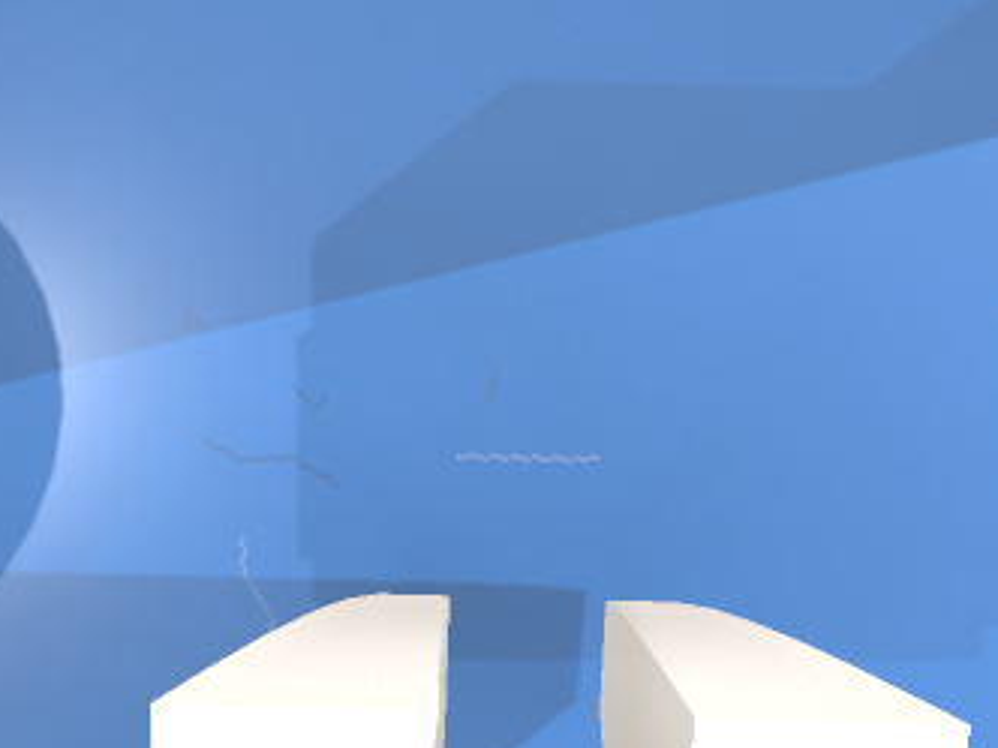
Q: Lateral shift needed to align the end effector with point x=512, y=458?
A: Left by 0.1 cm.
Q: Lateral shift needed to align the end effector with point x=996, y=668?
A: Right by 4.9 cm.
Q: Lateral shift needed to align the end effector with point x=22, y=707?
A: Left by 5.0 cm.
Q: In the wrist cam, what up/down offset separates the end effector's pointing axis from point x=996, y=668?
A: Down by 0.6 cm.
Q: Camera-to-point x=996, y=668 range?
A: Approximately 11.7 cm.
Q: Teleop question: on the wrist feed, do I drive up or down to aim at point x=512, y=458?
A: Up.
